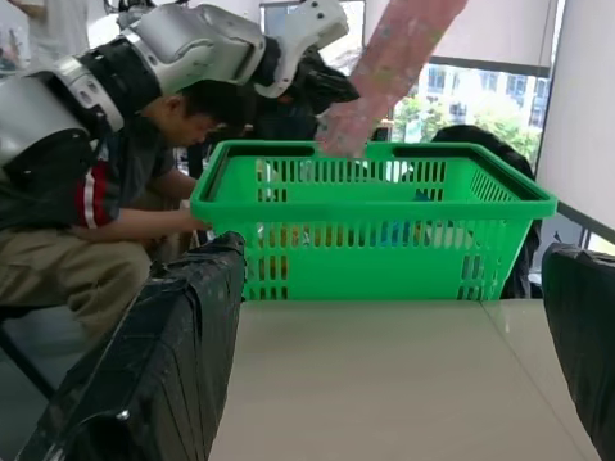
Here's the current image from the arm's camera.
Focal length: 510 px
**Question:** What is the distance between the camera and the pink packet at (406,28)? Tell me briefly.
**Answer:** The estimated depth of the pink packet at (406,28) from the camera is 47.2 centimeters.

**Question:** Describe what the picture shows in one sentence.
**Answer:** A robot arm holds a pink patterned item over a green plastic basket on a pale table, while a person sits in the background near large windows.

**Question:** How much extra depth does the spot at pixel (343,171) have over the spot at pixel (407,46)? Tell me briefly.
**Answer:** Depth-wise, the spot at pixel (343,171) exceeds the spot at pixel (407,46) by 31.9 centimeters.

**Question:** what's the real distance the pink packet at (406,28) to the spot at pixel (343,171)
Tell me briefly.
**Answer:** Straight-line distance, the pink packet at (406,28) to the spot at pixel (343,171): 34.9 centimeters.

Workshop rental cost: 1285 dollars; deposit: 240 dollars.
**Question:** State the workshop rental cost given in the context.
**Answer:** The workshop rental cost is 1285 dollars.

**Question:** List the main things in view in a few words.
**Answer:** Basket, robot arm, pink packet, seated person, table, windows

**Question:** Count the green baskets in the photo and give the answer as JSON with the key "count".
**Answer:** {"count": 1}

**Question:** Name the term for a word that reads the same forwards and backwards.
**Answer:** A word that reads the same forwards and backwards is called a palindrome.

